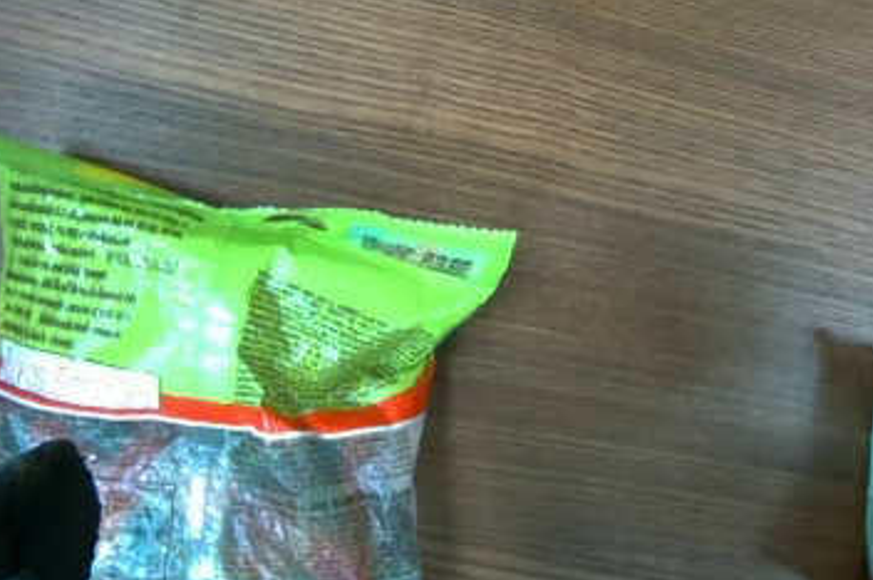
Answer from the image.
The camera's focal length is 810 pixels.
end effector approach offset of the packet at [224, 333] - 4.1 in
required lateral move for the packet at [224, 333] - left
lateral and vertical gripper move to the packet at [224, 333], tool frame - 2.8 in left and 2.1 in down
